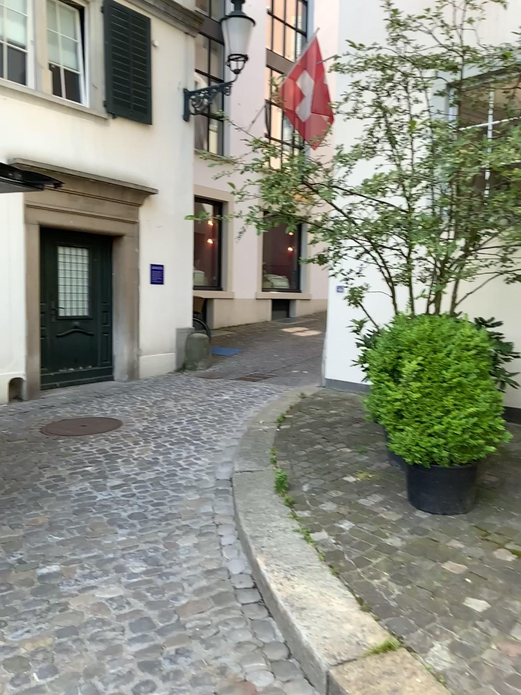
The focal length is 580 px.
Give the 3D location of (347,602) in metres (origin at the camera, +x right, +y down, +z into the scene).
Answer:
(0.34, 1.03, 2.31)

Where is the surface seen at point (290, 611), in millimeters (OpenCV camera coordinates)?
(114, 1056, 2305)

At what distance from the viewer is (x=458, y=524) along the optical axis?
9.90 feet

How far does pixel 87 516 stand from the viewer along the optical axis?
3336 mm

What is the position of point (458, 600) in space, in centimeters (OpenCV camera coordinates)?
(79, 101, 231)

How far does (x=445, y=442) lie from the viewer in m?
3.05

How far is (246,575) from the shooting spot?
2.71 metres

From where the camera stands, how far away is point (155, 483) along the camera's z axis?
12.7 feet

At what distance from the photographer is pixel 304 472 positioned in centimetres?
383

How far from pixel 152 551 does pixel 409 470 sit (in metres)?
1.51

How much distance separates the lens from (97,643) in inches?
85.9

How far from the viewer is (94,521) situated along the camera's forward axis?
3268 mm

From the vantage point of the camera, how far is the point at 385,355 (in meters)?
3.21

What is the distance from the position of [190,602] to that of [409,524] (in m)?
1.21

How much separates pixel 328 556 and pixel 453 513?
2.70 ft

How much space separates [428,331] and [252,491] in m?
1.44
